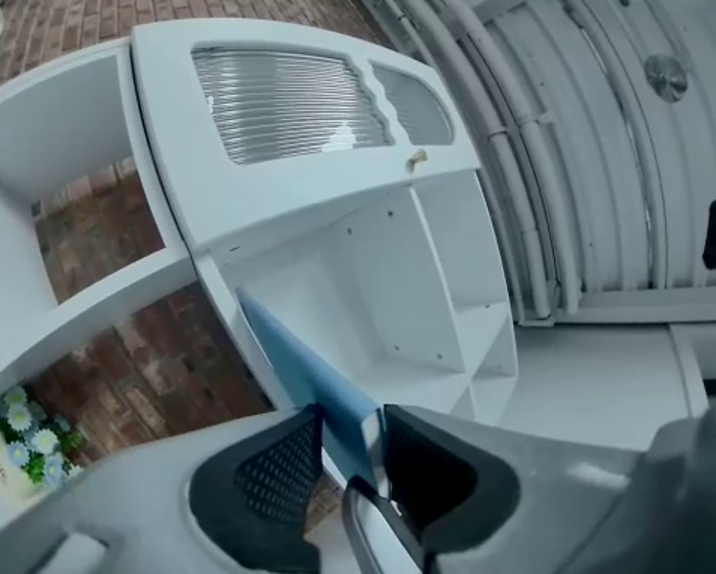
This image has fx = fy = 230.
From where the camera is, is point [506, 164] the more distant one compared to point [503, 308]?
Answer:
Yes
Distance between point [506, 164] and point [539, 157] please
Measure in inches.
Answer:
6.1 inches
what is distance of point [539, 157] to the camera
Measure in inches.
Answer:
30.0 inches
